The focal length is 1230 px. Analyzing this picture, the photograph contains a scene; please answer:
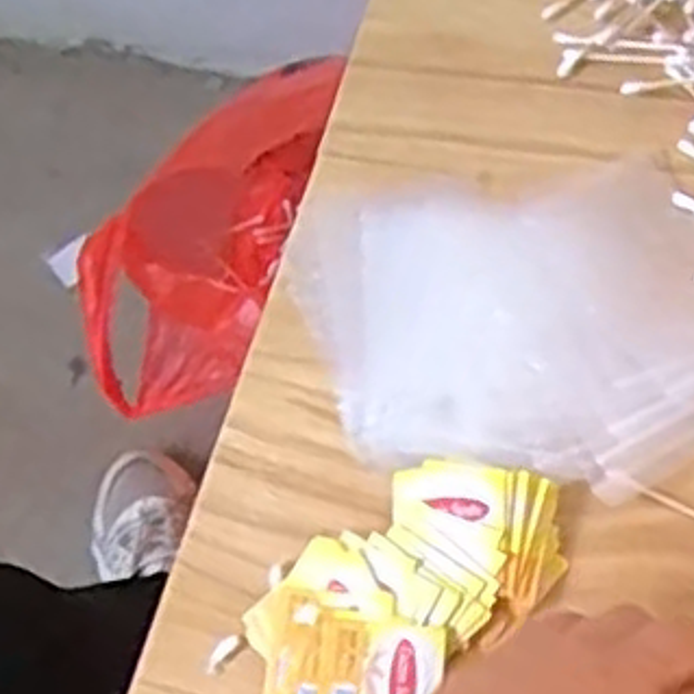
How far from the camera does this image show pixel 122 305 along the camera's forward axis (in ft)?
3.111

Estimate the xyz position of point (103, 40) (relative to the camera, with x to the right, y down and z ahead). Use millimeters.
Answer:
(-249, -314, 1299)

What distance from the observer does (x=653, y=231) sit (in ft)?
1.583

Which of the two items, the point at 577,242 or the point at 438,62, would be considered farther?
the point at 438,62

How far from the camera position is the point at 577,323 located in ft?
1.519

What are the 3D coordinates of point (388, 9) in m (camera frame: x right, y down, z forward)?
(0.019, -0.153, 0.566)

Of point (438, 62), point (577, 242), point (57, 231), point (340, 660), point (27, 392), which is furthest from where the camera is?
point (57, 231)

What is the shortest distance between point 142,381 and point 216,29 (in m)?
0.490

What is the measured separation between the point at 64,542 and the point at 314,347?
0.632 m

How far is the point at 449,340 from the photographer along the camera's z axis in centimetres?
46.2

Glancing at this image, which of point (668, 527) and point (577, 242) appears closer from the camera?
point (668, 527)

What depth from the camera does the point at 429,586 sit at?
422mm

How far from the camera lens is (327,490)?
1.518 feet

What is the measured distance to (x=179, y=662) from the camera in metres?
0.442

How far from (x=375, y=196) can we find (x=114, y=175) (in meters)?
0.838

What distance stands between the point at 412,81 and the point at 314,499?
0.196 meters

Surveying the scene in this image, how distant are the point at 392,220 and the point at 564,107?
0.306ft

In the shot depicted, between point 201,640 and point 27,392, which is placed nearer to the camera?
point 201,640

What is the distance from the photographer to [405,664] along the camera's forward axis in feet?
1.366

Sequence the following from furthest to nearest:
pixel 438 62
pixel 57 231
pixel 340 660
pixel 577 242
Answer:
1. pixel 57 231
2. pixel 438 62
3. pixel 577 242
4. pixel 340 660

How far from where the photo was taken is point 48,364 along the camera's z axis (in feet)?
3.785

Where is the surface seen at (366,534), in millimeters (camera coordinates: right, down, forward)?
(7, 67, 439)

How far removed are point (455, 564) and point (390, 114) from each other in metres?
0.208
